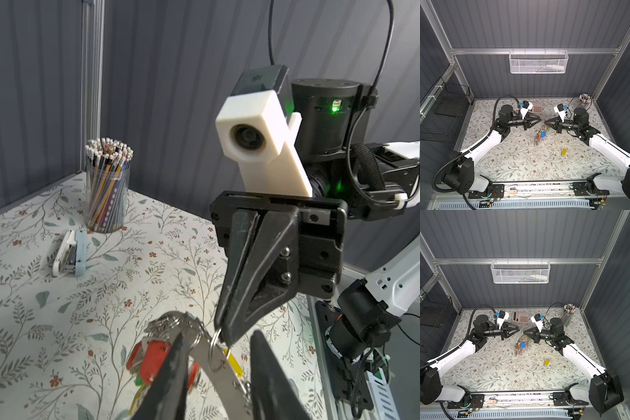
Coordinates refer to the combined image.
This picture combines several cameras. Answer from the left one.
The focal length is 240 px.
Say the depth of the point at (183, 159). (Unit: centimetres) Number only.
70.4
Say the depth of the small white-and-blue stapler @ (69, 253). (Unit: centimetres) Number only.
46.1
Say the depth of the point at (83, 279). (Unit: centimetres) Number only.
44.7
